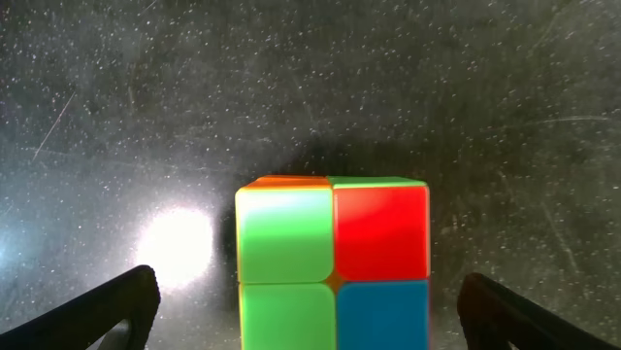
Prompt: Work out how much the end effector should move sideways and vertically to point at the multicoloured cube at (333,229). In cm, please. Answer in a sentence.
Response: Aligning the claw with the multicoloured cube in the gripper frame takes 0.6 cm to the right and 2.2 cm up.

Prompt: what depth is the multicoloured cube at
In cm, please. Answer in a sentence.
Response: The estimated depth of the multicoloured cube from the camera is 8.4 cm.

